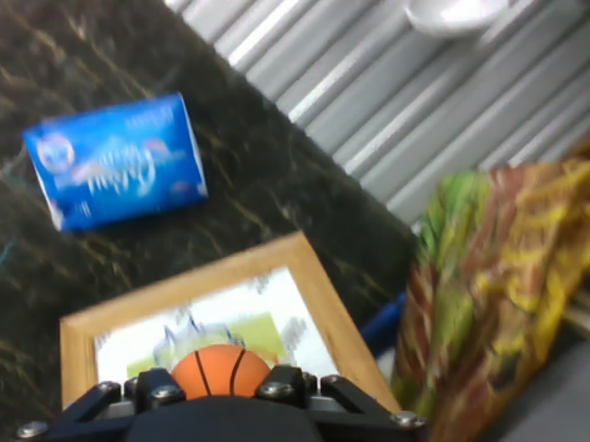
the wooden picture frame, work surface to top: 16.4cm
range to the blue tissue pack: 48.3cm
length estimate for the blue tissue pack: 13.7cm
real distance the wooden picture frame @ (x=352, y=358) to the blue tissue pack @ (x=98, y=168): 26.4cm
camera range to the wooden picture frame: 45.7cm
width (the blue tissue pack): 9.7cm
